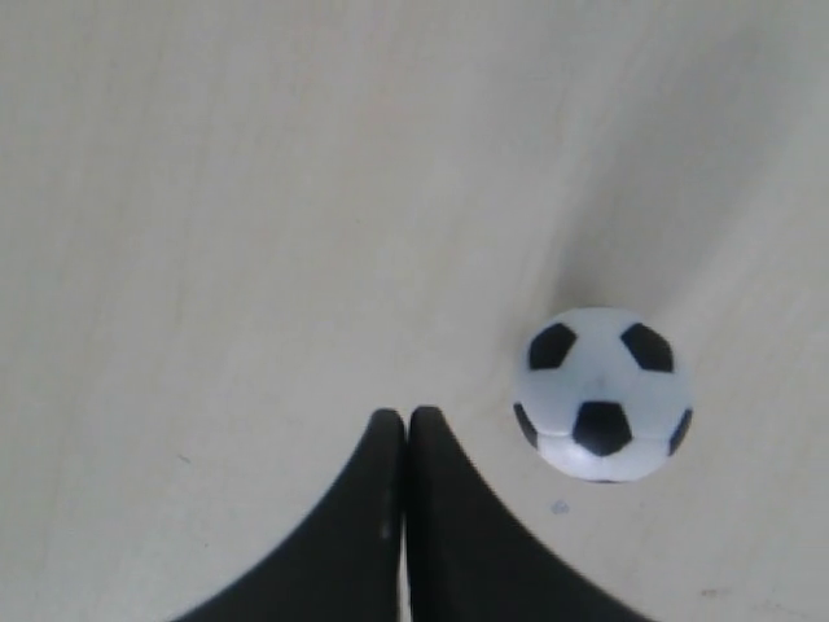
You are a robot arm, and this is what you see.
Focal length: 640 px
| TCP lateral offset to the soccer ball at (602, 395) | 0.034 metres right |
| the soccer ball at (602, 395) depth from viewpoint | 0.112 metres |
